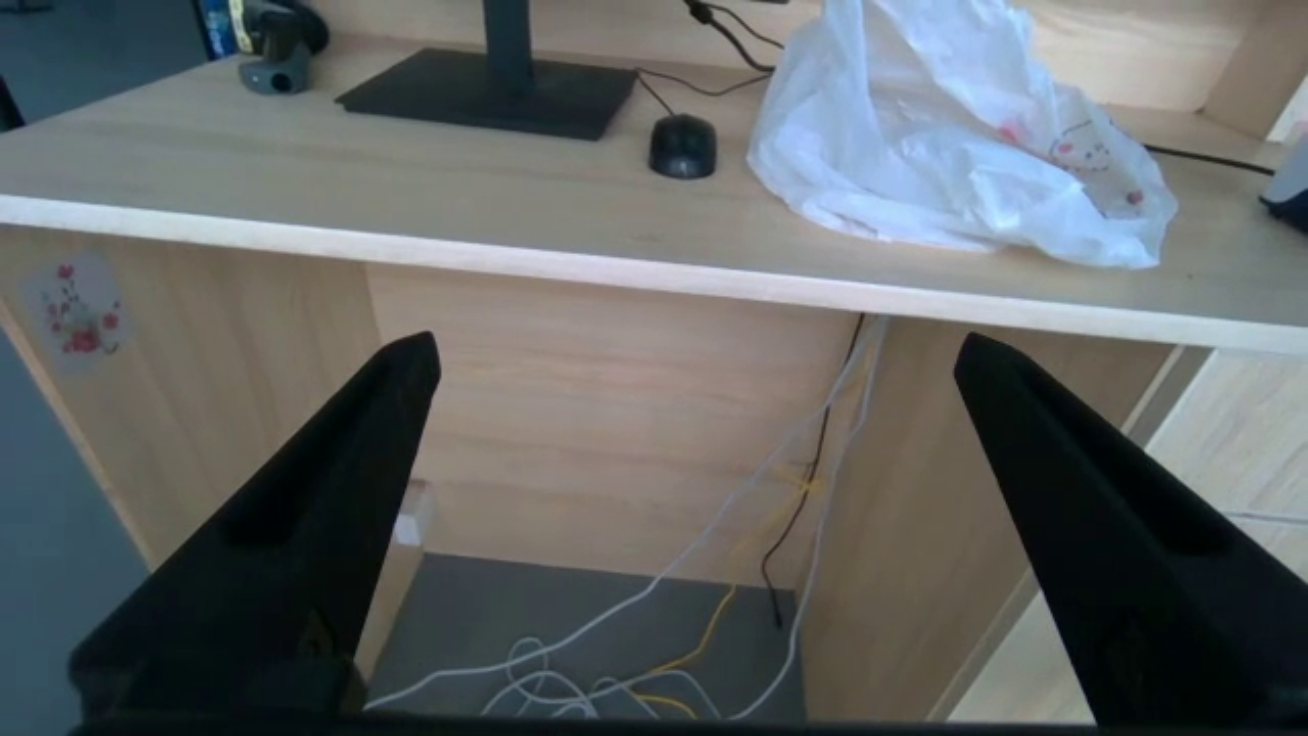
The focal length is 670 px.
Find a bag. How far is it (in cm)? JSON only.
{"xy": [924, 144], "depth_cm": 38.9}
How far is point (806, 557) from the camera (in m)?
1.15
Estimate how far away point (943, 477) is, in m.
0.68
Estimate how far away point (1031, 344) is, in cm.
54.4
